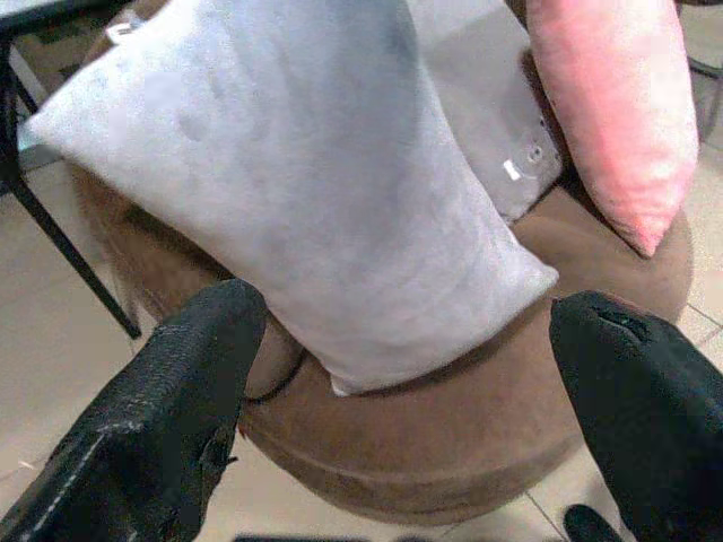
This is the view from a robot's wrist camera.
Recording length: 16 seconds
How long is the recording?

16 seconds

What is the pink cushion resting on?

The brown seat

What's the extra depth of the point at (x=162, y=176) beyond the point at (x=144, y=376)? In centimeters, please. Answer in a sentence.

Seen from the camera, the point at (x=162, y=176) lies further off than the point at (x=144, y=376) by about 25.1 cm.

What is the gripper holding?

Nothing, it looks empty

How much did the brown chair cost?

The photo can't show what it cost.

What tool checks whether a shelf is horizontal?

A spirit level

